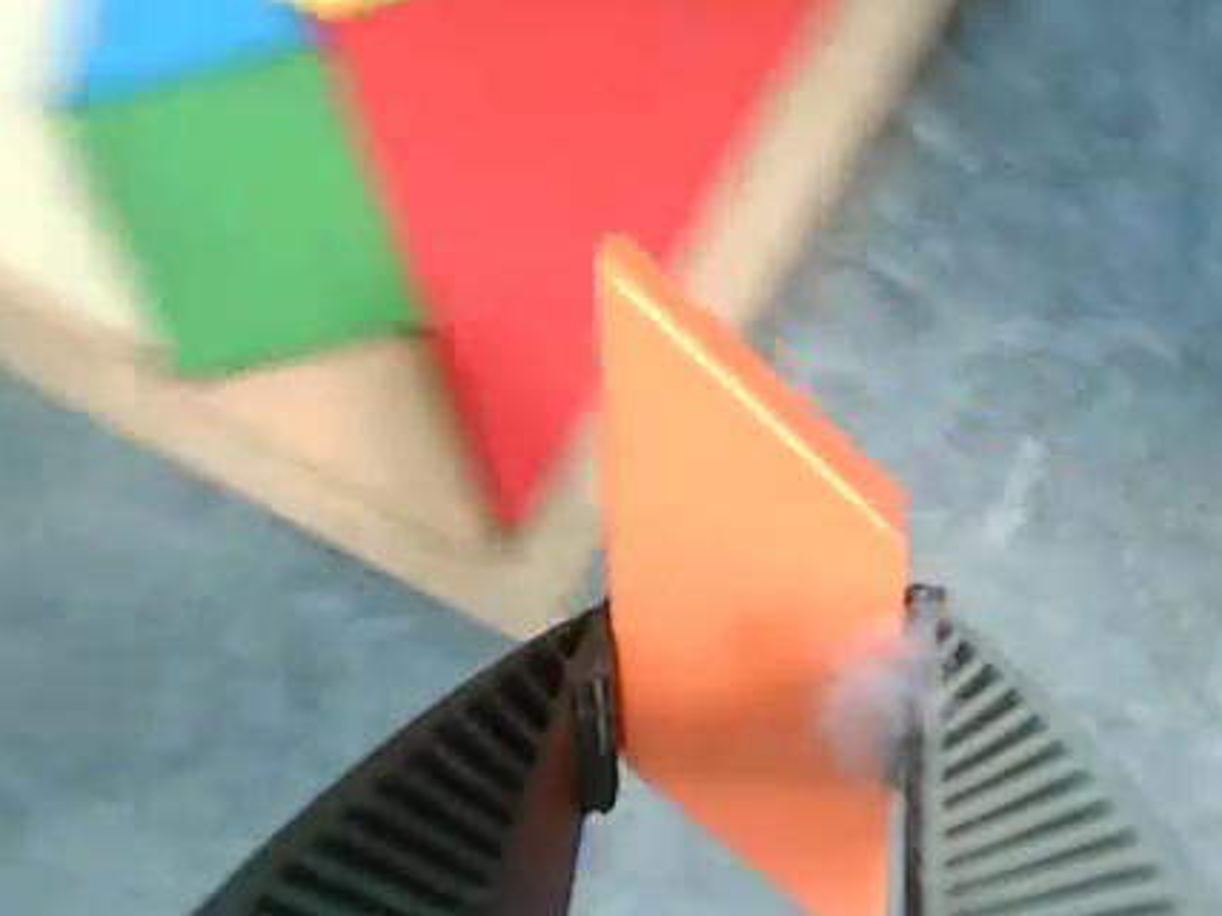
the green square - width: 32 mm.
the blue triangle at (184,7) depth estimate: 148 mm.
